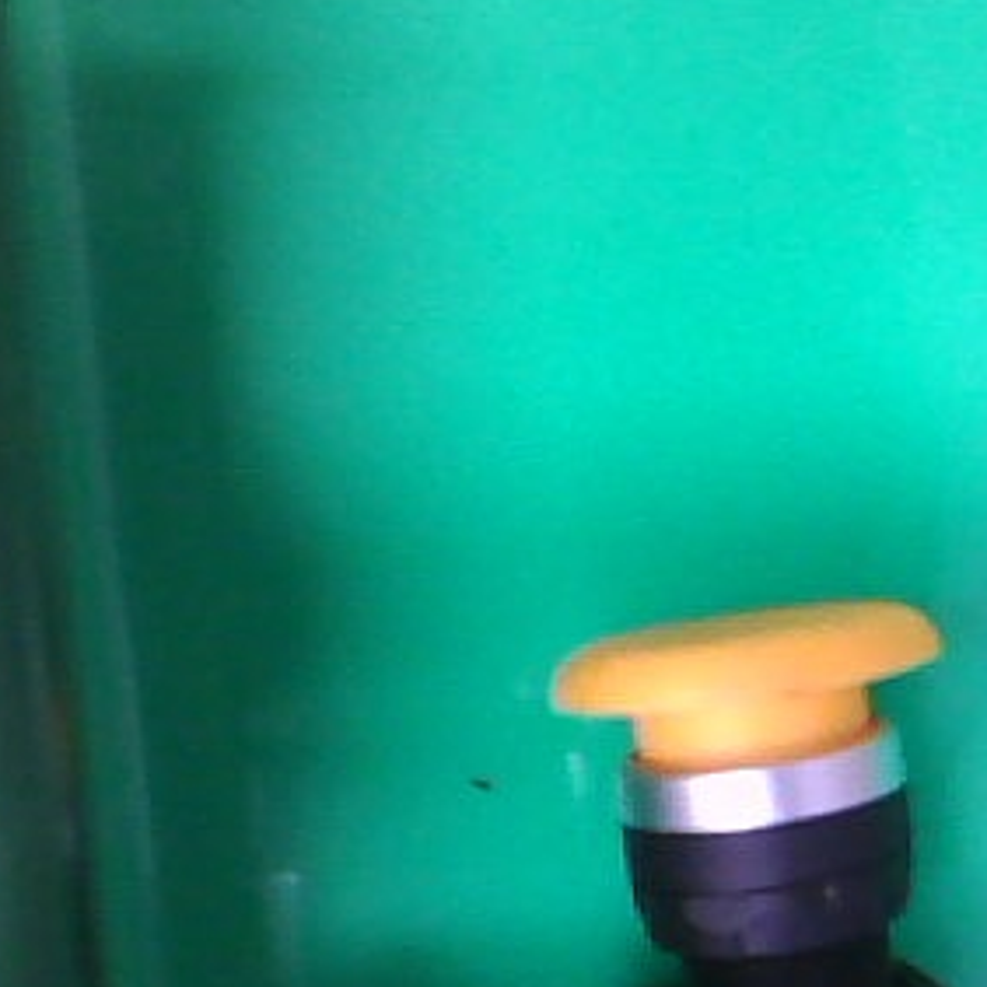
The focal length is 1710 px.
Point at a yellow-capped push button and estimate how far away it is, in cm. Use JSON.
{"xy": [757, 687], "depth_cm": 13.6}
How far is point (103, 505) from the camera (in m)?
0.146
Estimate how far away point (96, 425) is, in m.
0.146
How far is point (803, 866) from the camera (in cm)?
13.4
